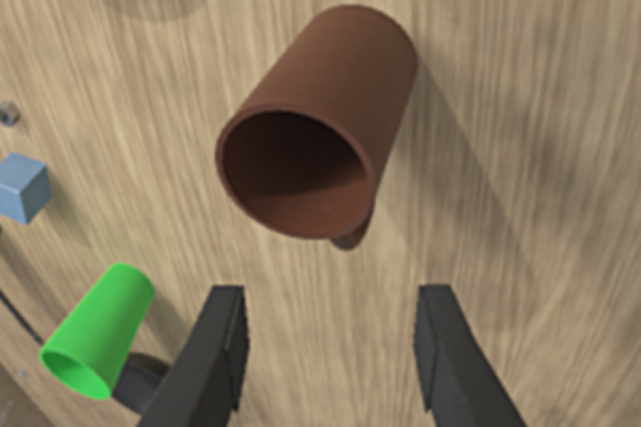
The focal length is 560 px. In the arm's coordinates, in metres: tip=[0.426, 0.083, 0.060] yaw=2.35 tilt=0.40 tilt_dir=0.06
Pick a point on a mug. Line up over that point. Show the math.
Mug: pixel (308, 156)
Spot straight below the gripper: (373, 195)
Error right in the picture ≈ -0.044 m
Error up in the picture ≈ -0.026 m (measured parallel to the ground, though from here the point appears above the landing spot)
Picture right, in the arm's axes = (cos(yaw), sin(yaw)) = (cos(2.35), sin(2.35)) = (-0.703, 0.711)
Picture up, in the arm's axes = (-sin(yaw), cos(yaw)) = (-0.711, -0.703)
Move = error right * picture right + error up * picture up = -0.044 * (-0.703, 0.711) + (-0.026) * (-0.711, -0.703) = (0.049, -0.013) m
Target = tip + move = (0.426, 0.083) + (0.049, -0.013) = (0.475, 0.070) m
Length of the move = sqrt(0.049^2 + (-0.013)^2) = 0.051 m
Lined up to begin with (within 0.02 m)? 0.051 >= 0.02, so no
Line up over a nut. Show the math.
Nut: pixel (7, 113)
Spot straight below the gripper: (373, 195)
Error right in the picture ≈ -0.309 m
Error up in the picture ≈ -0.051 m (measured parallel to the ground, though from here the point appears above the landing spot)
Picture right, in the arm's axes = (cos(yaw), sin(yaw)) = (cos(2.35), sin(2.35)) = (-0.703, 0.711)
Picture up, in the arm's axes = (-sin(yaw), cos(yaw)) = (-0.711, -0.703)
Move = error right * picture right + error up * picture up = -0.309 * (-0.703, 0.711) + (-0.051) * (-0.711, -0.703) = (0.253, -0.184) m
Target = tip + move = (0.426, 0.083) + (0.253, -0.184) = (0.679, -0.101) m
Length of the move = sqrt(0.253^2 + (-0.184)^2) = 0.313 m
Lined up to begin with (within 0.02 m)? 0.313 >= 0.02, so no
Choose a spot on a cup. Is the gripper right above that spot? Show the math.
Cup: pixel (100, 332)
Spot straight below the gripper: (373, 195)
Error right in the picture ≈ -0.227 m
Error up in the picture ≈ -0.217 m
Picture right, in the arm's axes = (cos(yaw), sin(yaw)) = (cos(2.35), sin(2.35)) = (-0.703, 0.711)
Picture up, in the arm's axes = (-sin(yaw), cos(yaw)) = (-0.711, -0.703)
Move = error right * picture right + error up * picture up = -0.227 * (-0.703, 0.711) + (-0.217) * (-0.711, -0.703) = (0.314, -0.009) m
Target = tip + move = (0.426, 0.083) + (0.314, -0.009) = (0.740, 0.074) m
Length of the move = sqrt(0.314^2 + (-0.009)^2) = 0.314 m
Lined up (within 0.02 m)? 0.314 >= 0.02, so no
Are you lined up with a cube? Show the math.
Cube: pixel (20, 188)
Spot straight below the gripper: (373, 195)
Error right in the picture ≈ -0.299 m
Error up in the picture ≈ -0.108 m
Picture right, in the arm's axes = (cos(yaw), sin(yaw)) = (cos(2.35), sin(2.35)) = (-0.703, 0.711)
Picture up, in the arm's axes = (-sin(yaw), cos(yaw)) = (-0.711, -0.703)
Move = error right * picture right + error up * picture up = -0.299 * (-0.703, 0.711) + (-0.108) * (-0.711, -0.703) = (0.287, -0.137) m
Target = tip + move = (0.426, 0.083) + (0.287, -0.137) = (0.713, -0.054) m
Length of the move = sqrt(0.287^2 + (-0.137)^2) = 0.318 m
Lined up (within 0.02 m)? 0.318 >= 0.02, so no
